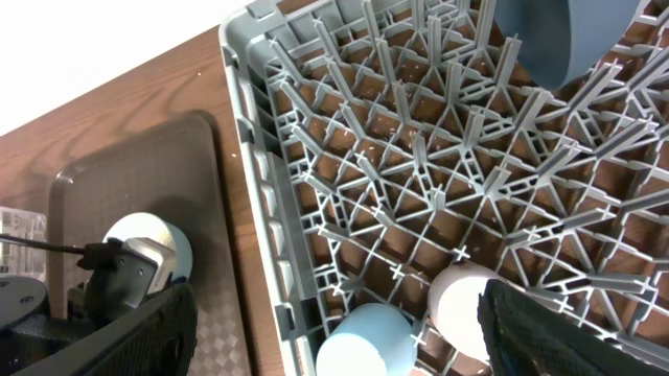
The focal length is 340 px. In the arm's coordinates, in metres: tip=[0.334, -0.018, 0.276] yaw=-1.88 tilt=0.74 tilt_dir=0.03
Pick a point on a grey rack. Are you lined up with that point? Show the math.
Grey rack: pixel (425, 165)
Where the gripper would land if lowered vertically: (410, 287)
Error right in the image ≈ 0.024 m
Error up in the image ≈ 0.126 m
Image right, in the arm's axes = (cos(yaw), sin(yaw)) = (cos(-1.88), sin(-1.88)) = (-0.304, -0.953)
Image up, in the arm's axes = (-sin(yaw), cos(yaw)) = (0.953, -0.304)
Move = error right × image right + error up × image up = 0.024 × (-0.304, -0.953) + 0.126 × (0.953, -0.304) = (0.113, -0.061) m
Goal = tip + move = (0.334, -0.018) + (0.113, -0.061) = (0.447, -0.079) m
Distance to move = √(0.113² + (-0.061)²) = 0.128 m
Lined up (within 0.02 m)? 0.128 ≥ 0.02, so no
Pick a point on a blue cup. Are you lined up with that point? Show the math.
Blue cup: pixel (368, 349)
Where the gripper would land if lowered vertically: (410, 287)
Error right in the image ≈ -0.027 m
Error up in the image ≈ -0.044 m
Image right, in the arm's axes = (cos(yaw), sin(yaw)) = (cos(-1.88), sin(-1.88)) = (-0.304, -0.953)
Image up, in the arm's axes = (-sin(yaw), cos(yaw)) = (0.953, -0.304)
Move = error right × image right + error up × image up = -0.027 × (-0.304, -0.953) + (-0.044) × (0.953, -0.304) = (-0.034, 0.039) m
Goal = tip + move = (0.334, -0.018) + (-0.034, 0.039) = (0.300, 0.021) m
Distance to move = √((-0.034)² + 0.039²) = 0.052 m
Lined up (within 0.02 m)? 0.052 ≥ 0.02, so no
